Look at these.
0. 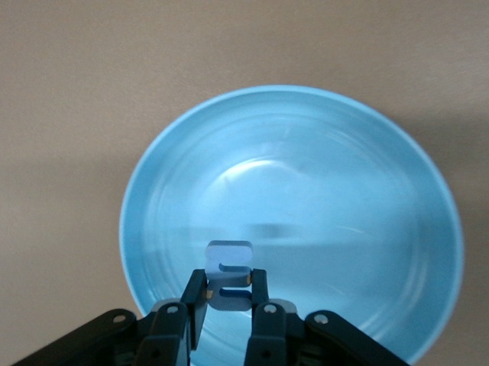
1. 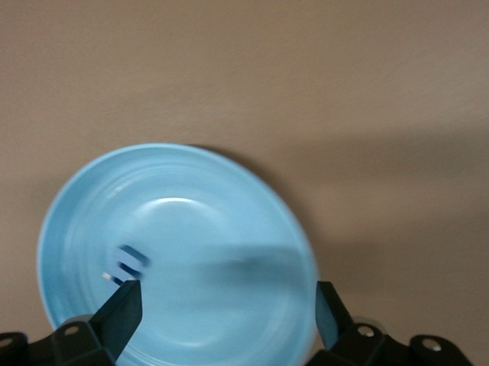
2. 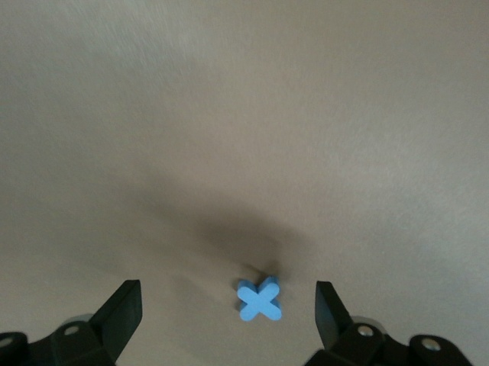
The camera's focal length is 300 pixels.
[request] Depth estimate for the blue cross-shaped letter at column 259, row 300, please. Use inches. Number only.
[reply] 6.6
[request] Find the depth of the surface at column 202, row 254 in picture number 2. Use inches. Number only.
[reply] 6.7
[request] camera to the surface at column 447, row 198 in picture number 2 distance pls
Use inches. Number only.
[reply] 6.4
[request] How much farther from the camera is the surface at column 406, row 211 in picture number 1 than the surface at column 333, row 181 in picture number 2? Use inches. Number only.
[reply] 1.2
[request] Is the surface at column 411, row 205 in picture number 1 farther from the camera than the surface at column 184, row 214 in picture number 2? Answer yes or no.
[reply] Yes
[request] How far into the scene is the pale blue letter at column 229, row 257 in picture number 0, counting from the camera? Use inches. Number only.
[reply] 5.8
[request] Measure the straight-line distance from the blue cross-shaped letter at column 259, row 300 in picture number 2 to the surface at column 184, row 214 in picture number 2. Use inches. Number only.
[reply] 2.5
